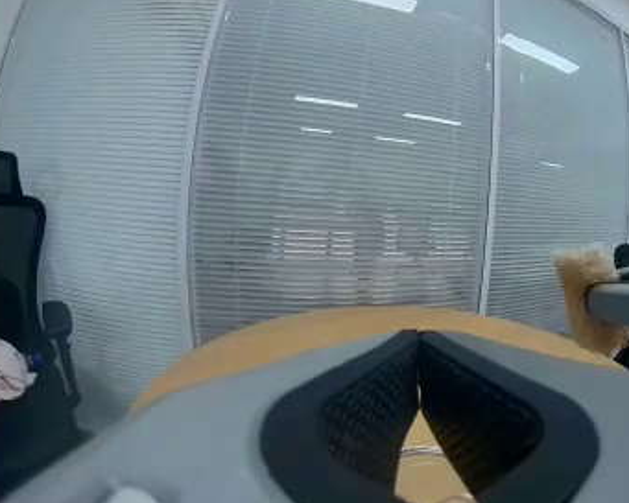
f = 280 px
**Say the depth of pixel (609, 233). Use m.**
0.972 metres

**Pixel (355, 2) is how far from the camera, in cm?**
81.9 centimetres

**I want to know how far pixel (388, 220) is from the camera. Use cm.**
97.5 centimetres

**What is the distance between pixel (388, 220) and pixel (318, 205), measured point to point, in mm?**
254 millimetres

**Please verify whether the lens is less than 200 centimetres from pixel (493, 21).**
yes

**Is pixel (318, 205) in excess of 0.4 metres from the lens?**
yes

